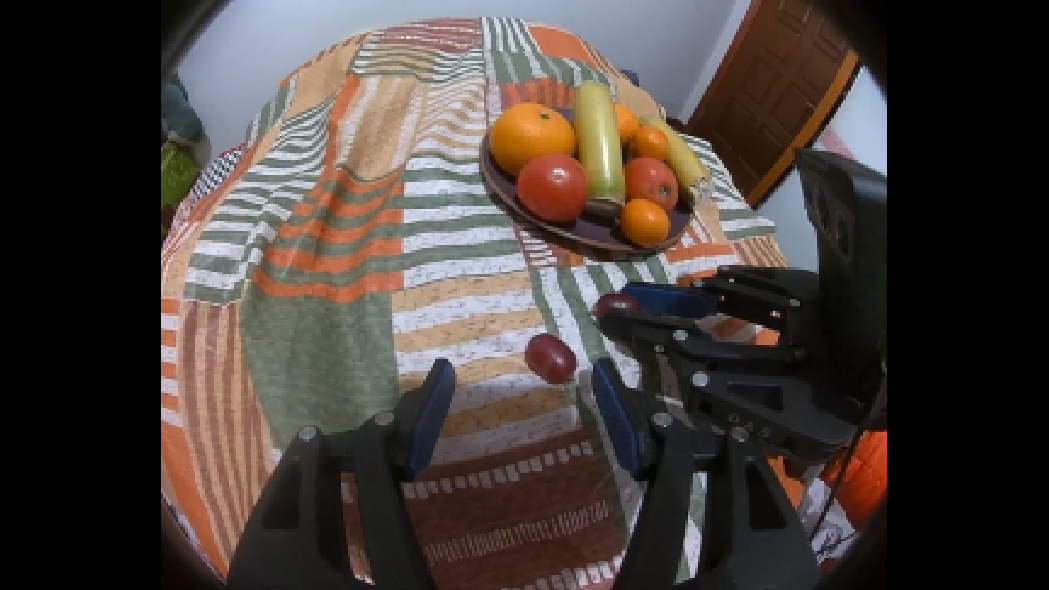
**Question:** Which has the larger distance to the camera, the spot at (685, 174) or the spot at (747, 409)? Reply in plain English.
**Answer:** Out of the spot at (685, 174) and the spot at (747, 409), the one further from the camera is the spot at (685, 174).

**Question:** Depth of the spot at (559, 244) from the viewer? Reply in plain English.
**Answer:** From the viewpoint of this photo, the spot at (559, 244) is 18.6 cm away.

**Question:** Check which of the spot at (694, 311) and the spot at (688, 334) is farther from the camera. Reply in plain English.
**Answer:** Of the two, the spot at (694, 311) and the spot at (688, 334), the farther is the spot at (694, 311).

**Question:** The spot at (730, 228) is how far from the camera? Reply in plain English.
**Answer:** The camera is separated from the spot at (730, 228) by 24.1 cm.

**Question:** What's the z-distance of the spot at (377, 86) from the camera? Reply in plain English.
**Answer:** The spot at (377, 86) is at a depth of 23.0 cm.

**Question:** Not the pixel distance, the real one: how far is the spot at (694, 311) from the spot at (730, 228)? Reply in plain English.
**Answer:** From the spot at (694, 311) to the spot at (730, 228) it is 18.5 cm.

